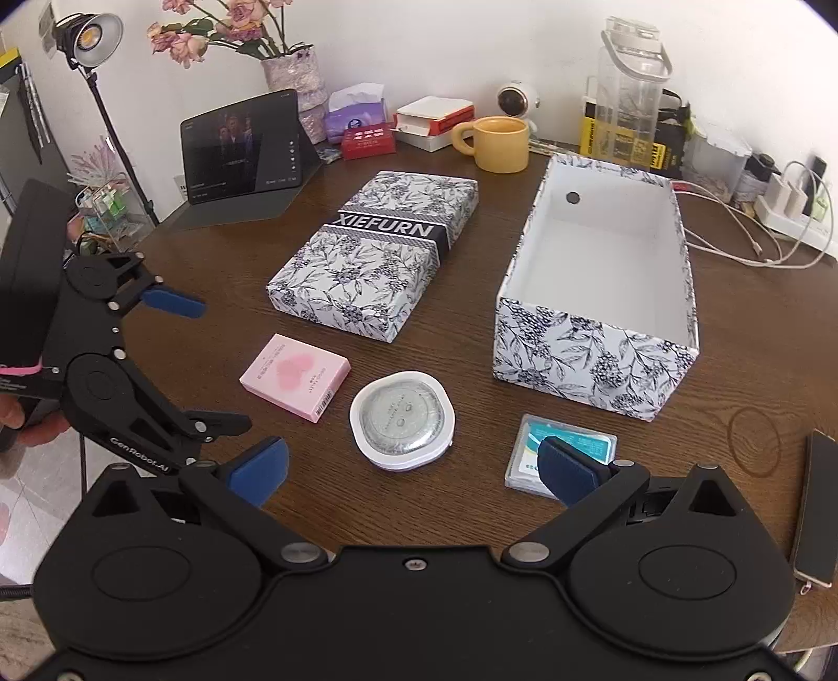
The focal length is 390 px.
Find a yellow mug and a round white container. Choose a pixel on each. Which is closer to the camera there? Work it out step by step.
Yellow mug: pixel (498, 144), depth ≈ 55.0 cm
Round white container: pixel (402, 419), depth ≈ 29.5 cm
Comparison: 29.5 < 55.0
Closer to the camera: round white container
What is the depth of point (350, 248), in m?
0.44
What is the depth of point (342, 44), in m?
0.67
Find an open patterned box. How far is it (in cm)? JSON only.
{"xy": [592, 362], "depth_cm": 27.3}
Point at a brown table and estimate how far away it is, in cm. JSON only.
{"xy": [472, 336], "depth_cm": 38.3}
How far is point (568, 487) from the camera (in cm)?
10.2
